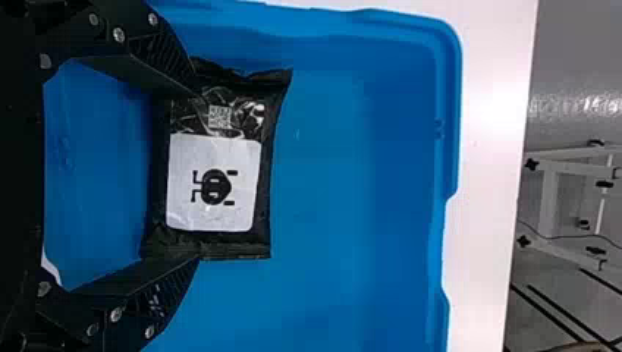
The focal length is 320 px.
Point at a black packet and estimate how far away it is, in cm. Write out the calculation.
Position in the image: (209, 214)
Opposite edges: (201, 257), (224, 69)
Size in pixels = √((224 − 201)² + (257 − 69)²) = 189 px
Actual size ≈ 12.2 cm
Distance from the camera = focal length × actual size / size in pixels = 320 × 12.2 / 189 = 20.7 cm
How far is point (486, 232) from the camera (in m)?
0.365
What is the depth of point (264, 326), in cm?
26.9
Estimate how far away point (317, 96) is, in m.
0.251
